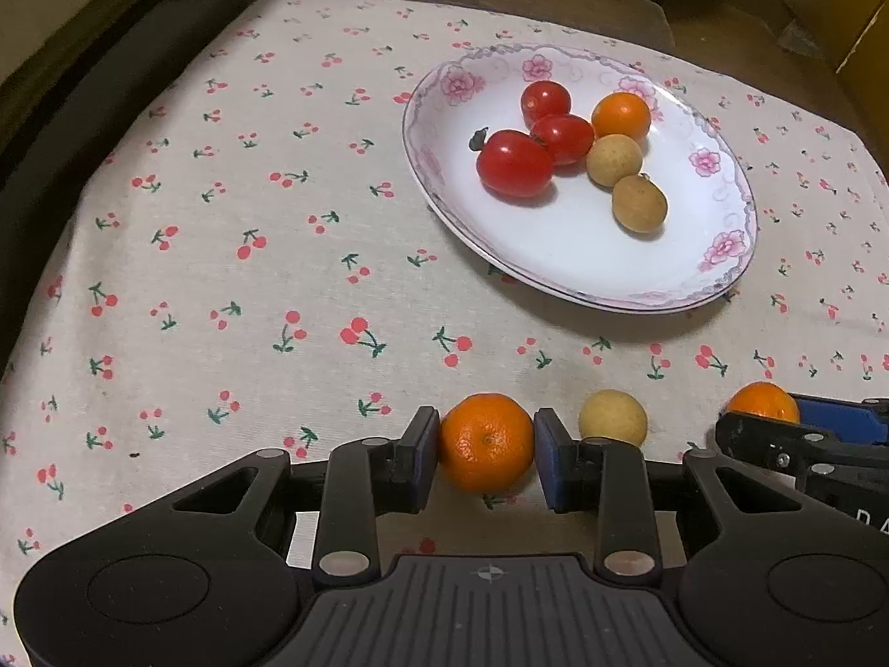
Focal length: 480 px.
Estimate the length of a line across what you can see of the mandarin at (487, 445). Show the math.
Real size ≈ 3.3 cm
Endpoints: (487, 393), (487, 494)
Apparent size = 494 - 393 = 101 px
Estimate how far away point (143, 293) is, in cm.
17.3
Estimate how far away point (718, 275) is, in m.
0.20
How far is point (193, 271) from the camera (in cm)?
18.5
